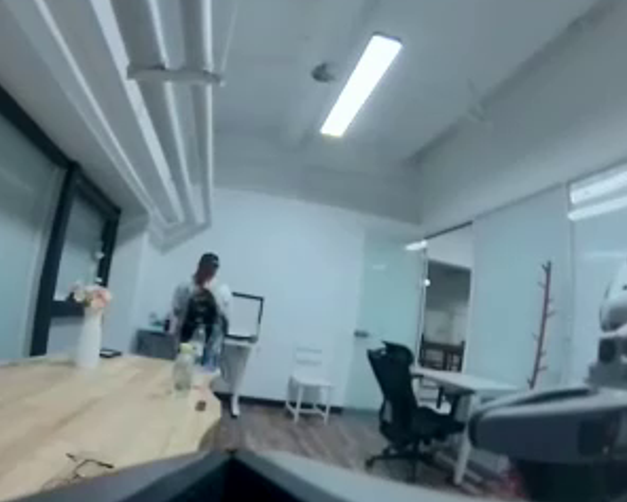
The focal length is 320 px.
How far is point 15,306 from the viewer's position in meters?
1.230

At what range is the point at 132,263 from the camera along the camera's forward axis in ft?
8.560

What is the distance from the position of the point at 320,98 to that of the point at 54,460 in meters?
4.051

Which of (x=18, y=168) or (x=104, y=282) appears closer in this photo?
(x=18, y=168)

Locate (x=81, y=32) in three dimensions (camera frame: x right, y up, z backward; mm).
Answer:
(-875, 953, -975)

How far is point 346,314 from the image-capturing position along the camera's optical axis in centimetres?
416.3

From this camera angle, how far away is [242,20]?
2.591 meters

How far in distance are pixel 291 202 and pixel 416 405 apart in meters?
2.981

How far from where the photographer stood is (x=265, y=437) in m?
2.596

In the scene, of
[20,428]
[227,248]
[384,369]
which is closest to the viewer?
[20,428]

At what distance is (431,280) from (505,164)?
1.844 metres

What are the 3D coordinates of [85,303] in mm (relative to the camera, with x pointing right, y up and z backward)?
(-853, -187, -989)

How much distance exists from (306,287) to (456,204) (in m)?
2.192

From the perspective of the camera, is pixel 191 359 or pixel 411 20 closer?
pixel 191 359

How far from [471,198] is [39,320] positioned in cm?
441.6

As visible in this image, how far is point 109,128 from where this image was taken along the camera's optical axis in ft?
5.126

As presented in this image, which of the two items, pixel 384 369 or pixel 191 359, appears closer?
pixel 191 359

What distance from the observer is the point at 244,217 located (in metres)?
4.134

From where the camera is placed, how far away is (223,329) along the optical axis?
2.411 meters

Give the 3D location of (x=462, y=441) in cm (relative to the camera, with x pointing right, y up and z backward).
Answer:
(125.0, -143.4, -226.2)

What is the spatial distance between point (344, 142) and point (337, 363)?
310.2 cm

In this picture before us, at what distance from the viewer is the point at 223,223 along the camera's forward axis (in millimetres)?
4039

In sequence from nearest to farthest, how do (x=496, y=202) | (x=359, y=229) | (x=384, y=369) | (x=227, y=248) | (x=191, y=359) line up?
(x=191, y=359), (x=384, y=369), (x=496, y=202), (x=227, y=248), (x=359, y=229)
